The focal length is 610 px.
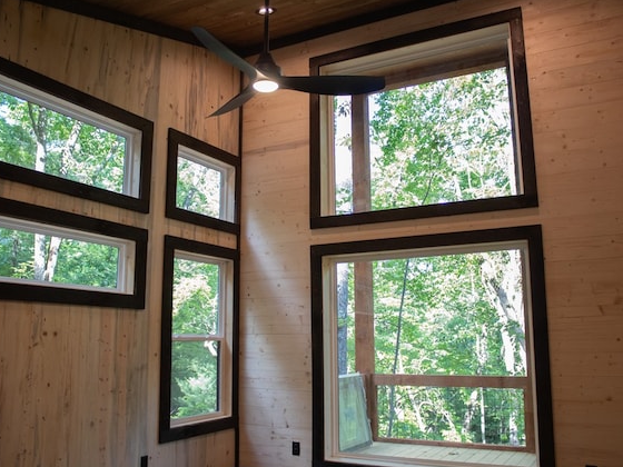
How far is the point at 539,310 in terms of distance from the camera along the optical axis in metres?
4.37

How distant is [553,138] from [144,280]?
3246mm

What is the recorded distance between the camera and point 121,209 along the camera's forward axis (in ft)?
14.8

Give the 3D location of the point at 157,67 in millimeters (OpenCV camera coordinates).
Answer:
(-1277, -1378, 5018)

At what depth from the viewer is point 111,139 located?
464cm

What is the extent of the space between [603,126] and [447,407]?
2.40m

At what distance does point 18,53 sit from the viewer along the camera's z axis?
394 centimetres

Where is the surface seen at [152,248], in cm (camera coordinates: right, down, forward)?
(-124, 12, 473)

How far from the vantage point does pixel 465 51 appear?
5.12 meters

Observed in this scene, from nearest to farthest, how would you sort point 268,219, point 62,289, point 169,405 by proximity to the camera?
point 62,289, point 169,405, point 268,219

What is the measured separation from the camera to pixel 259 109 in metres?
5.84

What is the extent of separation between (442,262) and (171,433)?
2511 mm

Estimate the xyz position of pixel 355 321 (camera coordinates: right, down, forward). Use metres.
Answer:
(0.38, 0.76, 5.22)

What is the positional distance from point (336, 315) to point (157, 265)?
5.22 feet

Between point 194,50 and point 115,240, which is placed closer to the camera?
point 115,240

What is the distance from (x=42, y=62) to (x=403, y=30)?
9.50ft

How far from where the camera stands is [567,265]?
4.36m

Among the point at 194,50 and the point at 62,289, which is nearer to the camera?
the point at 62,289

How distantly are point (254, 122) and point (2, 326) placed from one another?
3044 mm

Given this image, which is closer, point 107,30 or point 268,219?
point 107,30

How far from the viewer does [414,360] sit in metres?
4.95

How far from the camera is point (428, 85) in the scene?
5.24 metres

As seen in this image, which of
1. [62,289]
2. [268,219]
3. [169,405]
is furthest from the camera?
[268,219]
